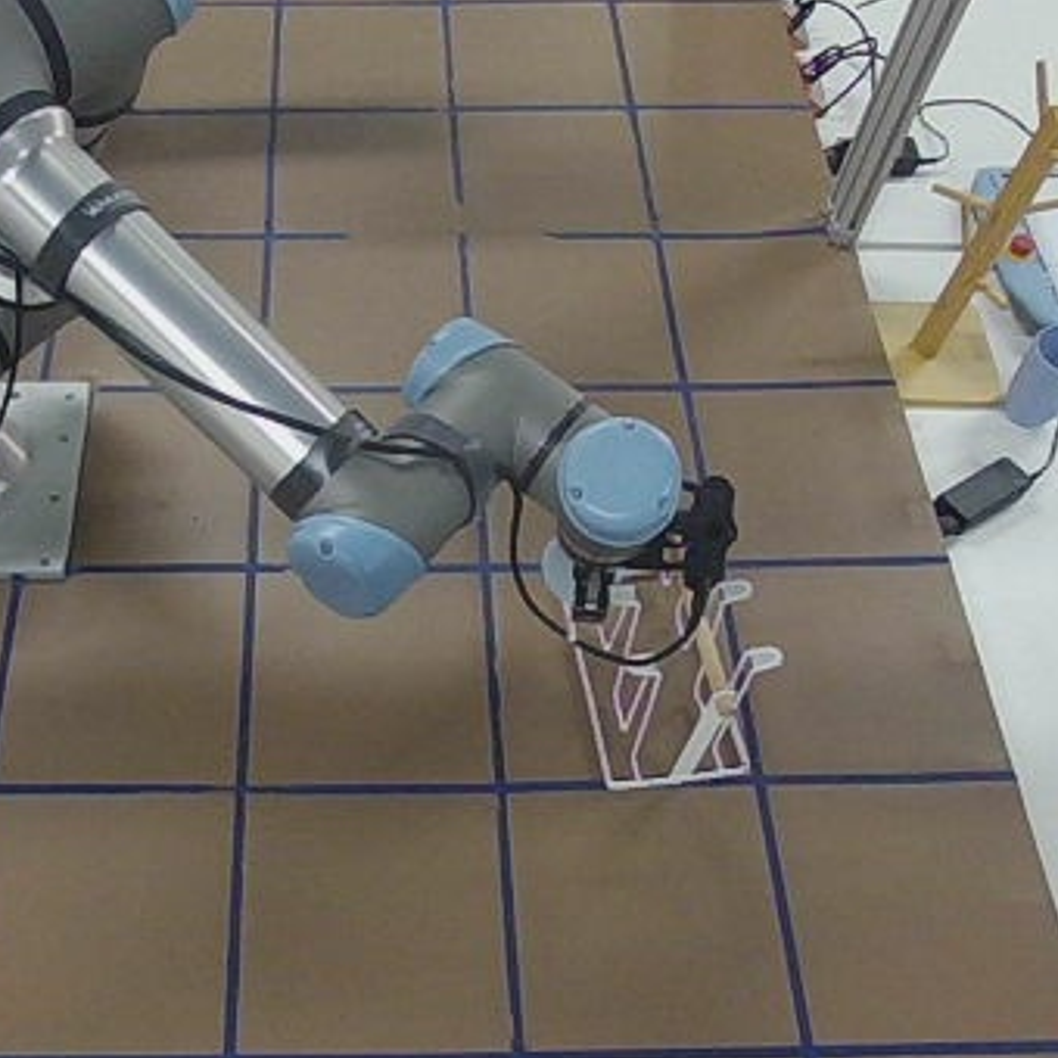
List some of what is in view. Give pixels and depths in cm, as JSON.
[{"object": "aluminium frame post", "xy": [944, 1], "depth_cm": 113.8}, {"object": "wooden mug tree stand", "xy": [941, 346], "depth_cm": 139.3}, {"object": "black power adapter", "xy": [994, 486], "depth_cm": 129.4}]
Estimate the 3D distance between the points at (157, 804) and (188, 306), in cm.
52.3
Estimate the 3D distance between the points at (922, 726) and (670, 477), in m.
0.549
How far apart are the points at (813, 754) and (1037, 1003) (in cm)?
26.7
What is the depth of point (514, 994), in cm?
97.1
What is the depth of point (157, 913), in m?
1.006
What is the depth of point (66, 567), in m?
1.181
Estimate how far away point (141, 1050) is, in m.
0.952
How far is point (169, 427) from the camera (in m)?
1.269
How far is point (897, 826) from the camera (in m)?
1.037
